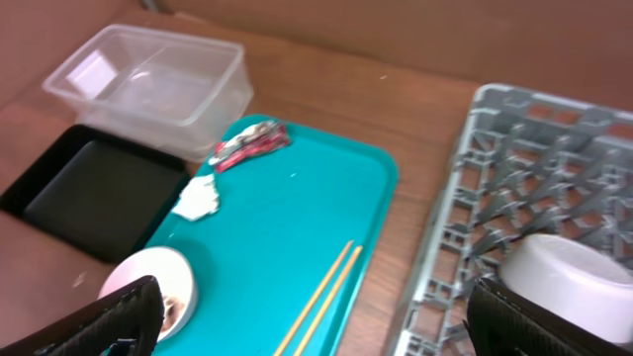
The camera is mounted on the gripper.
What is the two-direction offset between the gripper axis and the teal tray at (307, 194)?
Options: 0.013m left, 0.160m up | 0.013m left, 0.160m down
0.013m left, 0.160m down
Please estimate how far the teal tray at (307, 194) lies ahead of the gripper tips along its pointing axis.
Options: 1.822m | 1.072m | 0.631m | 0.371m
0.371m
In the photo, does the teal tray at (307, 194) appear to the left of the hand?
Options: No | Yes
Yes
